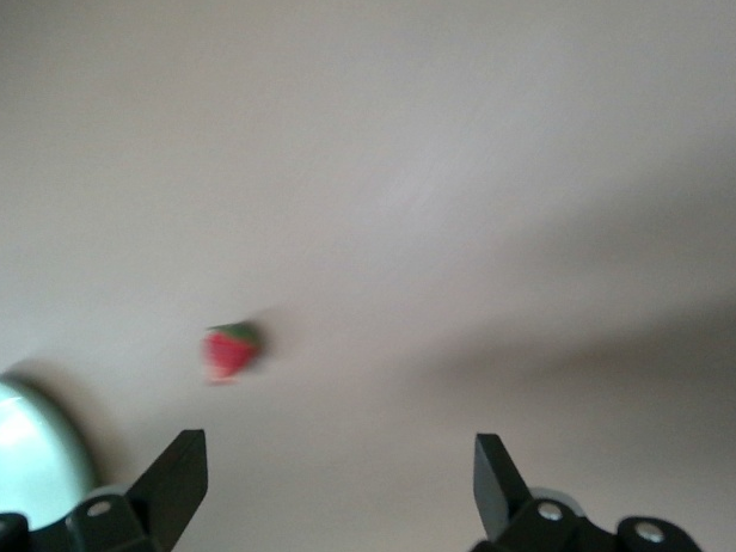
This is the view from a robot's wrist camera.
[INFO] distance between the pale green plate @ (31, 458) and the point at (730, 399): 51.5 cm
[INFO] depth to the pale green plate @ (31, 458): 40.8 cm
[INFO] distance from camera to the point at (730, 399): 21.0 cm
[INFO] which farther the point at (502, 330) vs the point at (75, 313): the point at (75, 313)
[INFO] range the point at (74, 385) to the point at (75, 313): 6.6 cm
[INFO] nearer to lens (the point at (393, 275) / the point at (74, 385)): the point at (393, 275)
